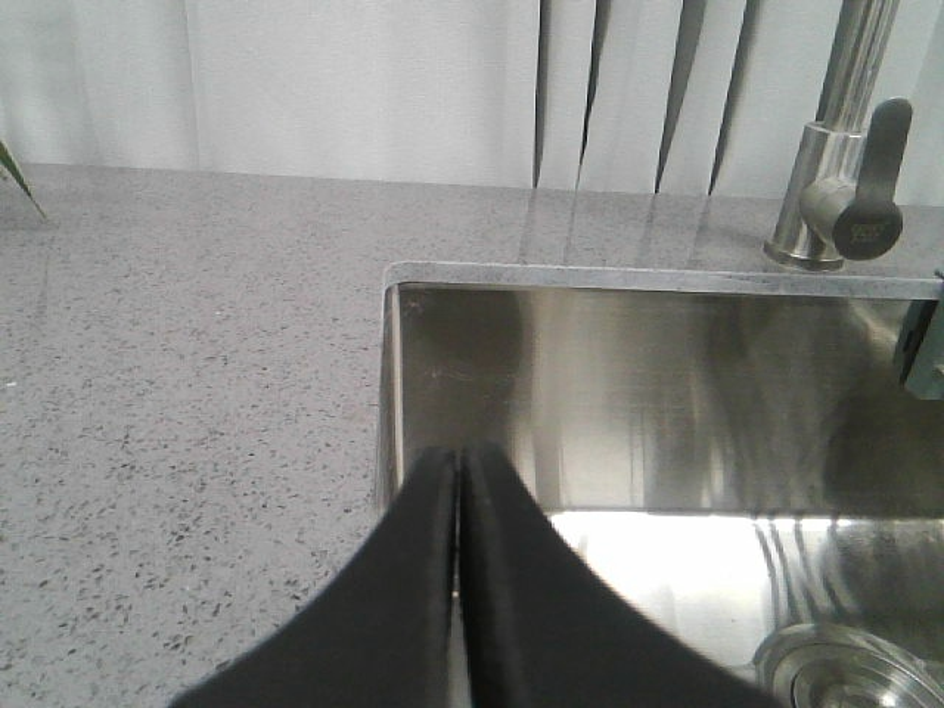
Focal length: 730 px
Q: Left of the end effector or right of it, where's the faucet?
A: right
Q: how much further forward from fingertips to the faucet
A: 326 millimetres
